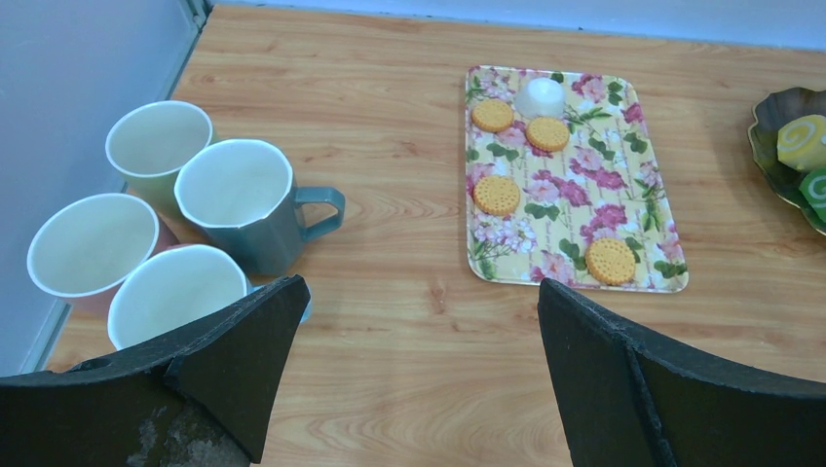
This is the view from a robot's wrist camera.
**Question:** Please work out how wide the white cake is. (Unit: cm) Round it.
**Answer:** ~6 centimeters

**Question:** For this image, determine the depth of the floral tray seen at (594, 198). (Unit: cm) Round it.
**Answer:** ~45 centimeters

**Question:** the depth at the white cake? (Unit: cm) Round it.
**Answer:** ~49 centimeters

